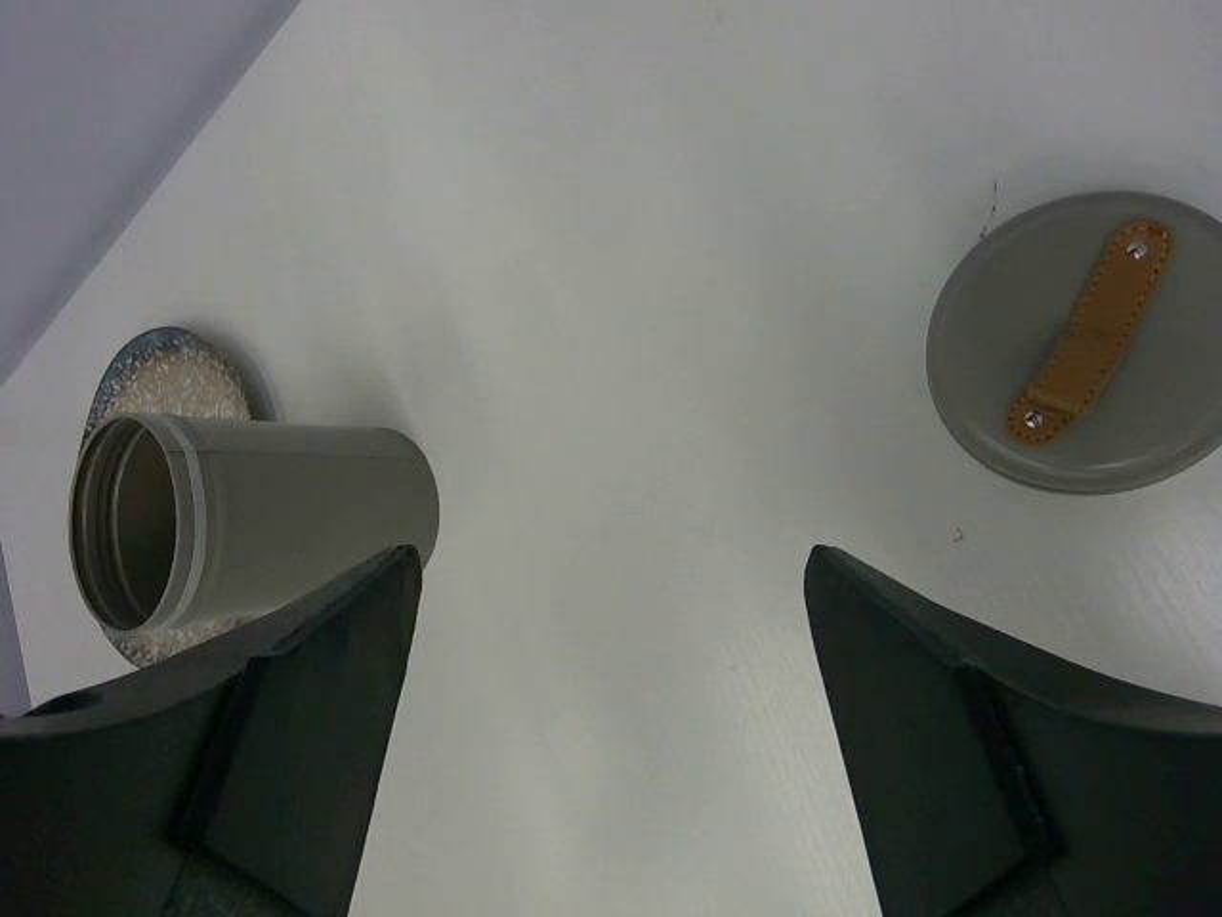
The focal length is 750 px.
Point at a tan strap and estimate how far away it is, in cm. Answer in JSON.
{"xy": [1096, 339], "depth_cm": 25.1}
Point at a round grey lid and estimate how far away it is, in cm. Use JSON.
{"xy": [1012, 295], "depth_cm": 27.2}
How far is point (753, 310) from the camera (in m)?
0.35
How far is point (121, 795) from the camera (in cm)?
6.1
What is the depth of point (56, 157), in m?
0.58
